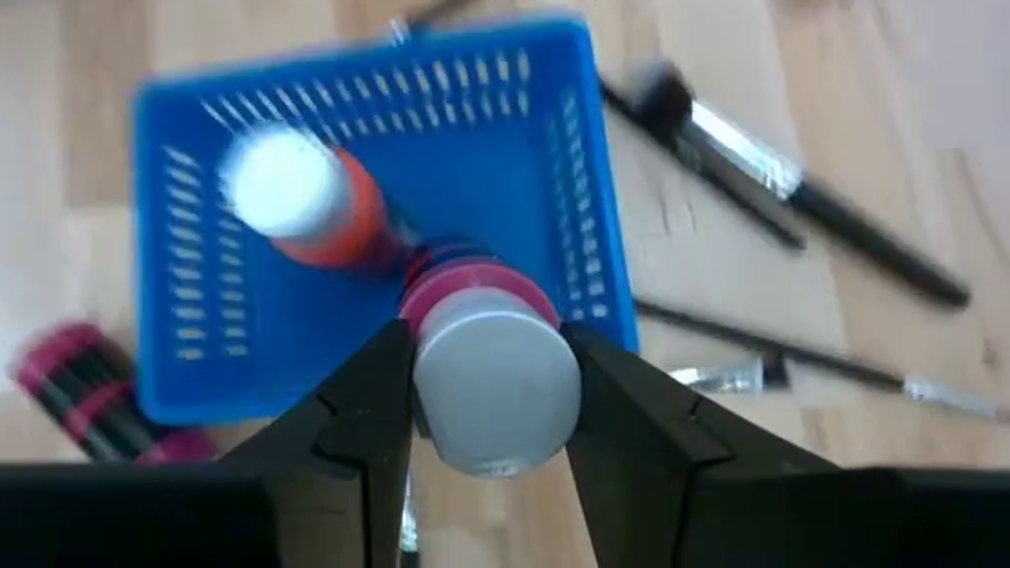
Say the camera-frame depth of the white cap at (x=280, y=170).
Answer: Close to 14.1cm.
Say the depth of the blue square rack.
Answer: Close to 22.5cm.
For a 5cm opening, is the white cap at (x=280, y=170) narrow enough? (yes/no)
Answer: yes
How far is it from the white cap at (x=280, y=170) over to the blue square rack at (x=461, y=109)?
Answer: I'd say 10.3cm.
